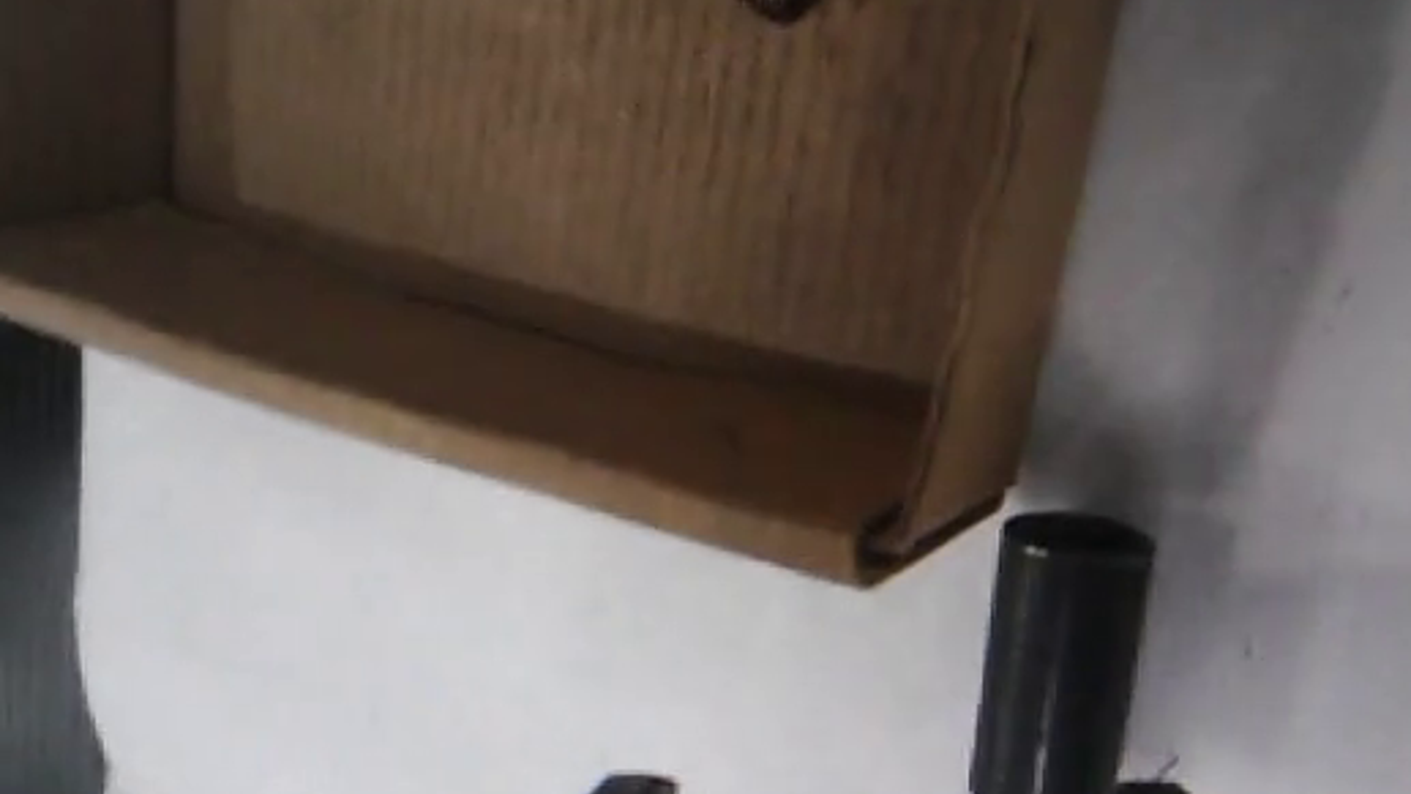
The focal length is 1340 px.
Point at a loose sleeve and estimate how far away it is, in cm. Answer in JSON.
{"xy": [1057, 669], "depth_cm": 15.8}
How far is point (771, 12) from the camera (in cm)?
16.0
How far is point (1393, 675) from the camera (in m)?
0.156
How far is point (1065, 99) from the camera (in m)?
0.147
